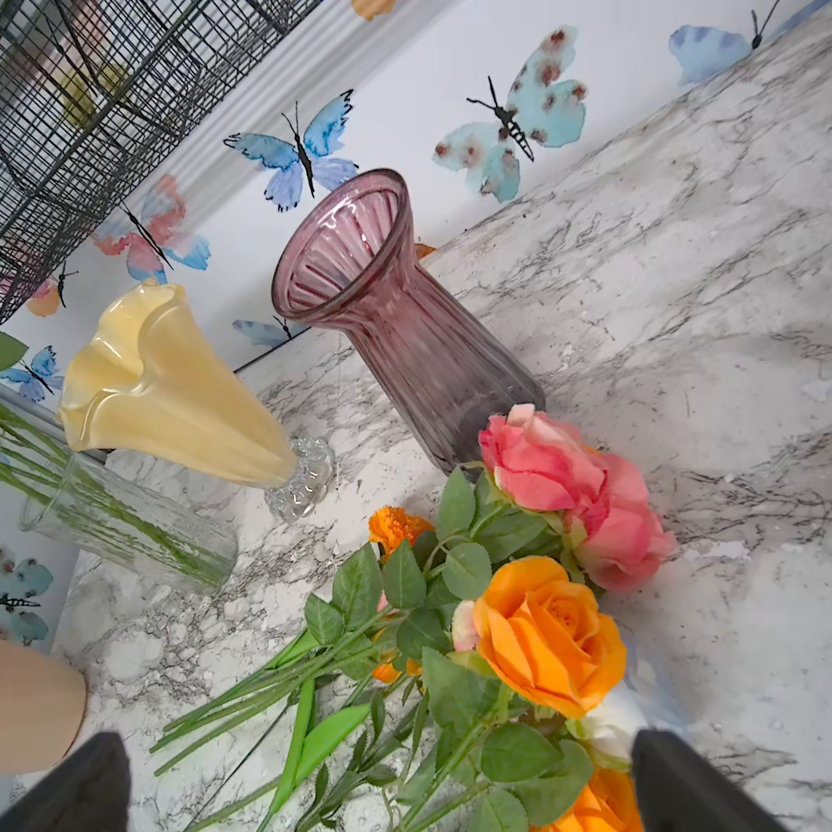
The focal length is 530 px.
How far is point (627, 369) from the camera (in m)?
0.40
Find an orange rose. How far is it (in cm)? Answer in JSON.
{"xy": [554, 649], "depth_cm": 24.9}
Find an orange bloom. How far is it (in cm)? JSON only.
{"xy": [387, 518], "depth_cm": 41.2}
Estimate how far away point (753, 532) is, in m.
0.31
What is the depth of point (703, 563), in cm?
31.6
